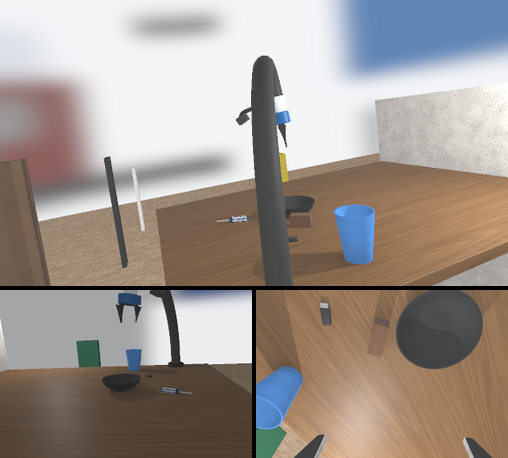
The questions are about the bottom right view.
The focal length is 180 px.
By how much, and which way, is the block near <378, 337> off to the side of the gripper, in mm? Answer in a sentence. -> The left/right gap between the gripper fingers and the block near <378, 337> measures 33 mm left.
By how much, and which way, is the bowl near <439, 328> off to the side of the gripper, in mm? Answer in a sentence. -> The left/right gap between the gripper fingers and the bowl near <439, 328> measures 88 mm right.
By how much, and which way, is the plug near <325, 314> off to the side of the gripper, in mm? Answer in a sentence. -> The left/right gap between the gripper fingers and the plug near <325, 314> measures 136 mm left.
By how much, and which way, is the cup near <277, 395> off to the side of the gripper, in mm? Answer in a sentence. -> The left/right gap between the gripper fingers and the cup near <277, 395> measures 224 mm left.
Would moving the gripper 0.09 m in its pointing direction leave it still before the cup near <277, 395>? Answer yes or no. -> Yes
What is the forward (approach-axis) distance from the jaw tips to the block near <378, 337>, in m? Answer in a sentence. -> The approach depth from the fingertips to the block near <378, 337> is about 0.219 m.
